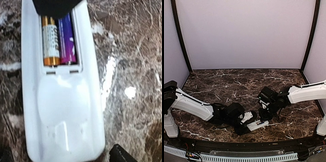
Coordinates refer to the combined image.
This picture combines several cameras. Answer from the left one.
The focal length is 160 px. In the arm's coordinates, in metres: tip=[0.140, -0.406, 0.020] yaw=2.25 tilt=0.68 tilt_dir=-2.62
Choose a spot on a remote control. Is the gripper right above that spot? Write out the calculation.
Remote control: pixel (65, 116)
Where the gripper would land: (62, 154)
Gap right in the image ≈ 0.001 m
Gap up in the image ≈ 0.026 m
Image right, in the arm's axes = (cos(yaw), sin(yaw)) = (cos(2.25), sin(2.25)) = (-0.628, 0.778)
Image up, in the arm's axes = (-sin(yaw), cos(yaw)) = (-0.778, -0.628)
Move = gap right · image right + gap up · image up = 0.001 · (-0.628, 0.778) + 0.026 · (-0.778, -0.628) = (-0.021, -0.016) m
Goal = tip + move = (0.140, -0.406) + (-0.021, -0.016) = (0.119, -0.422) m
Distance to move = √((-0.021)² + (-0.016)²) = 0.026 m
Lined up (within 0.02 m)? 0.026 ≥ 0.02, so no
